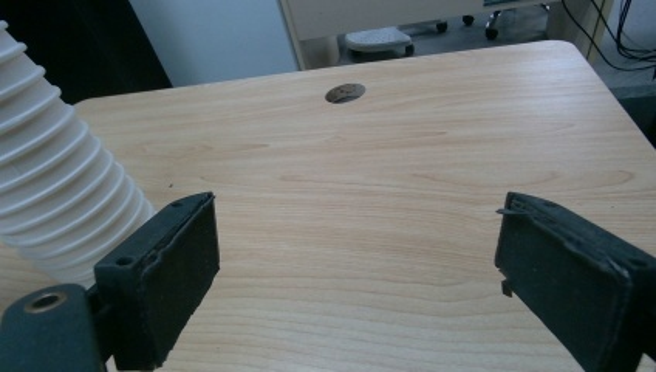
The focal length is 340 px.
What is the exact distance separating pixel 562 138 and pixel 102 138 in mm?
547

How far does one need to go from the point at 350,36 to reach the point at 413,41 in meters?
0.386

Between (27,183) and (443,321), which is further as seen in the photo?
(27,183)

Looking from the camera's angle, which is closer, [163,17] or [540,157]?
[540,157]

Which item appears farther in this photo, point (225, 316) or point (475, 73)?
point (475, 73)

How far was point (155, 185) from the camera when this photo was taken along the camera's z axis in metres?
0.346

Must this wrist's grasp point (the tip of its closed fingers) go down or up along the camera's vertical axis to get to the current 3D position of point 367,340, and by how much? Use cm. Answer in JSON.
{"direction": "down", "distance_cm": 7.6}

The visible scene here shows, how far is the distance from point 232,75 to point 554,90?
162.9 centimetres

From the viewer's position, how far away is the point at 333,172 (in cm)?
29.2

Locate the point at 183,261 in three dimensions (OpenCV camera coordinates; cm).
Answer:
(-3.2, 1.7, 7.4)

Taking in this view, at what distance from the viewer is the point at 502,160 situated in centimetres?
25.7

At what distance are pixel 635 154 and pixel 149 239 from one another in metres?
0.299

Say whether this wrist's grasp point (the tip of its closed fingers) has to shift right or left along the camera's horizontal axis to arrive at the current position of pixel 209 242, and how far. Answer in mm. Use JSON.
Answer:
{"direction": "left", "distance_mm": 39}

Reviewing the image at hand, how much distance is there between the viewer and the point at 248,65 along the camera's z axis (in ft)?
5.420

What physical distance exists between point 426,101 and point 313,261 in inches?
8.45

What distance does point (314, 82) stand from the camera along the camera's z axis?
1.474 ft

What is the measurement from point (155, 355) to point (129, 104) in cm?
60.3

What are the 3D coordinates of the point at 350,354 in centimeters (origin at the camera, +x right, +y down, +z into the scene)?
(1.2, 8.8, 17.5)

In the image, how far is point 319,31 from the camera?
1493 mm

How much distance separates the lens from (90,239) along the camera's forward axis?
0.754ft

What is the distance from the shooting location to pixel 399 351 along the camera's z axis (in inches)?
6.72

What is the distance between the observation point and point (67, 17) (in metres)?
1.186

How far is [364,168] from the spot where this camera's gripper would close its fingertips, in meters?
0.178

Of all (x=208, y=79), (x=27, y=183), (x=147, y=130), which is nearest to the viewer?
(x=27, y=183)

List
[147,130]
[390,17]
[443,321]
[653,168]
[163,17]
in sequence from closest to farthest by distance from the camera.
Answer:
[443,321] → [653,168] → [147,130] → [390,17] → [163,17]

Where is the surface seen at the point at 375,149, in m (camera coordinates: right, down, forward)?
(0.043, -0.033, 0.305)

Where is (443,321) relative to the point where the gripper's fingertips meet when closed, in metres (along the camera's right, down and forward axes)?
(0.052, 0.065, 0.065)
